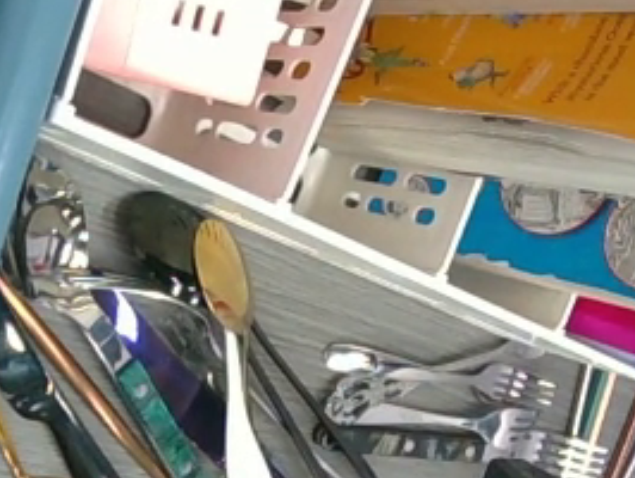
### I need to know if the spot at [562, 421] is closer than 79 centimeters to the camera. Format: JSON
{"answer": true}

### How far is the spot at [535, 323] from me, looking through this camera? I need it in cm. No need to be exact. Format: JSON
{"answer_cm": 38}

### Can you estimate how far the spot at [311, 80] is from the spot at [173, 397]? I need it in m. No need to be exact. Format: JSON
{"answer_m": 0.15}

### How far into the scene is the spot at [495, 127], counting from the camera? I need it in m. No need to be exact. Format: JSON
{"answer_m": 0.30}

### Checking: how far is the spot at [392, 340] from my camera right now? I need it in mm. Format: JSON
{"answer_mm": 468}

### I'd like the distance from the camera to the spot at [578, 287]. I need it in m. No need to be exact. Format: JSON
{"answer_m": 0.38}

